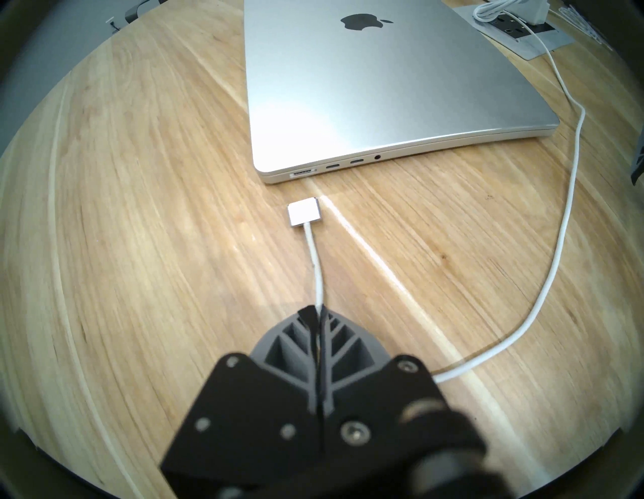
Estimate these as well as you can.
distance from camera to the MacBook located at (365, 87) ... 6.2 inches.
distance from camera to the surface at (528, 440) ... 3.6 inches.
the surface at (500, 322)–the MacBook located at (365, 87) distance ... 6.5 inches.
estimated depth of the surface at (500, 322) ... 4.6 inches.
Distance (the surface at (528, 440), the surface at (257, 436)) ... 5.5 inches.
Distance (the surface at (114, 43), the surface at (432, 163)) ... 21.6 inches.
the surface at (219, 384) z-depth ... 2.5 inches.
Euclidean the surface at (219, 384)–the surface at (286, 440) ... 1.0 inches.
